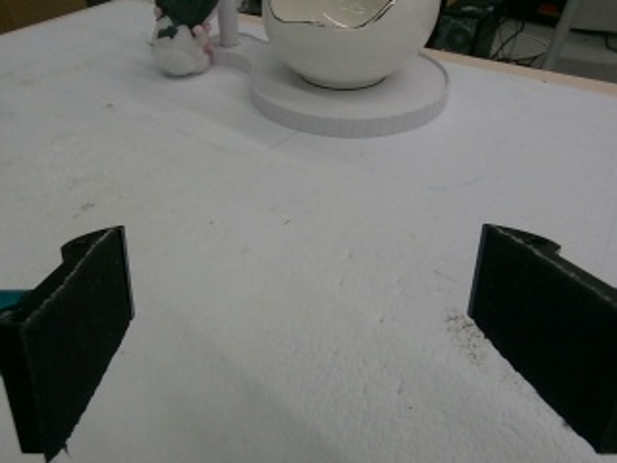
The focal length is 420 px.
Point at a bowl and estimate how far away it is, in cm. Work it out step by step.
Location: (346, 41)
Edges: (270, 44), (425, 44)
Span in the image = 425 - 270 = 155 px
Actual span ~ 11.4 cm
Distance = focal length * actual span / span in the image = 420 * 11.4 / 155 = 30.9 cm
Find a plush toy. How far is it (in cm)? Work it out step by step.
Location: (180, 43)
Edges: (155, 34), (209, 38)
Span in the image = sqrt((209 - 155)**2 + (38 - 34)**2) = 54 px
Actual span ~ 4.9 cm
Distance = focal length * actual span / span in the image = 420 * 4.9 / 54 = 38.1 cm
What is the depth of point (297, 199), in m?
0.257
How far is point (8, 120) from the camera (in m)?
0.361
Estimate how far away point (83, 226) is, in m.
0.250
